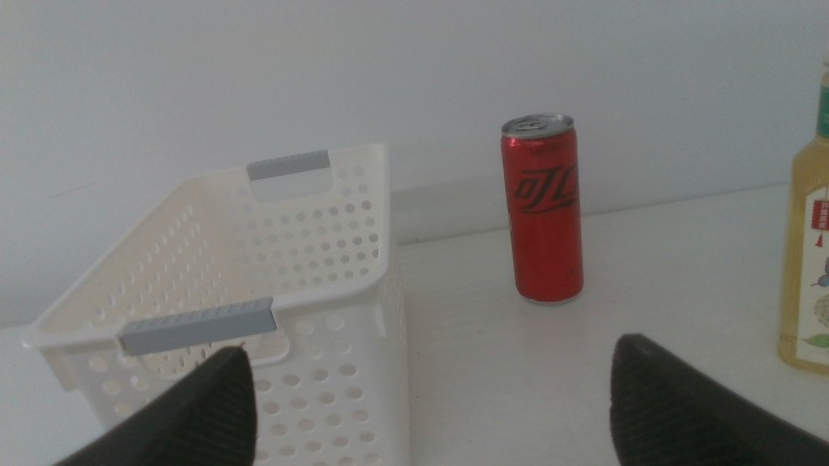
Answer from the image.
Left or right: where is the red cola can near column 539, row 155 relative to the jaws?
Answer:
Right for the red cola can near column 539, row 155.
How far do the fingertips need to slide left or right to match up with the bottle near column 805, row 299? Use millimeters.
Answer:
Just about 231 millimeters right.
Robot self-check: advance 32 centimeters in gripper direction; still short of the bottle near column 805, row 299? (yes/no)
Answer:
no
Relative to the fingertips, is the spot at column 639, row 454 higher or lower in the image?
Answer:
In the image, the spot at column 639, row 454 appears lower than the fingertips.
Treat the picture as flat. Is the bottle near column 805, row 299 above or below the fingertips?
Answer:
In the picture, the bottle near column 805, row 299 is above the fingertips.
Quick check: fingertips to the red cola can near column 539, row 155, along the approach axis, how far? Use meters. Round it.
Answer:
Roughly 0.33 meters.
